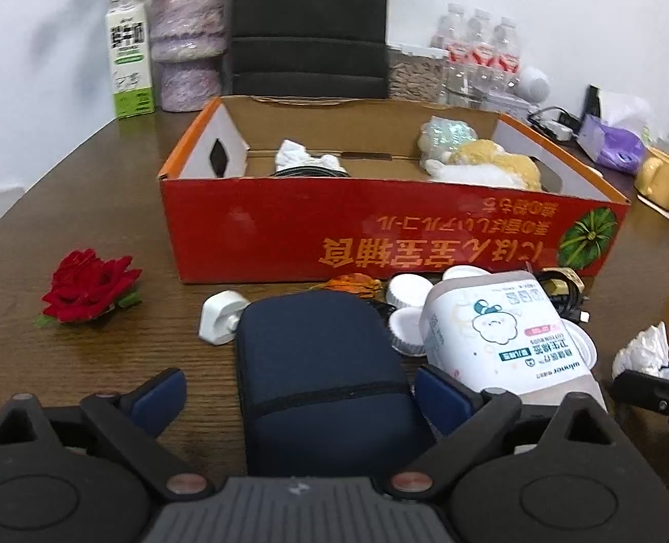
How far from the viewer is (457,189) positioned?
0.660ft

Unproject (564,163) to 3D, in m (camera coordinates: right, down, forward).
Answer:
(0.215, -0.099, 0.302)

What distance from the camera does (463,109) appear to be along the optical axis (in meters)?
0.391

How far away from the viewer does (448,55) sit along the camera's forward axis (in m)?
0.608

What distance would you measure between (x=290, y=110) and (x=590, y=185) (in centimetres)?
29.8

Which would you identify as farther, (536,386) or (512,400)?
(536,386)

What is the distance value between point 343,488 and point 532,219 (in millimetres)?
218

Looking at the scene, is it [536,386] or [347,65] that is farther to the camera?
[347,65]

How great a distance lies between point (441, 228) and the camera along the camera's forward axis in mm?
217

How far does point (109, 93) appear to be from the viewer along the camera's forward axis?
620 millimetres

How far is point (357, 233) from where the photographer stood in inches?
8.35

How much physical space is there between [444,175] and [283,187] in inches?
5.74

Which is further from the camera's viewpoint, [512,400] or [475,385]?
[475,385]

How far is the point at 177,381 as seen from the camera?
0.123 meters

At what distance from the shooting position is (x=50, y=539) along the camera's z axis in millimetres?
33

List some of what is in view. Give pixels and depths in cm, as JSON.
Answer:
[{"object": "plush toy", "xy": [493, 171], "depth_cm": 28.4}, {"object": "red box", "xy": [355, 236], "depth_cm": 21.3}, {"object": "navy case", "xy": [319, 374], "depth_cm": 13.0}]

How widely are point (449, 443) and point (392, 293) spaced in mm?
146

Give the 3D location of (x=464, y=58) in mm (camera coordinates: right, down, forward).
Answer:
(250, -396, 612)
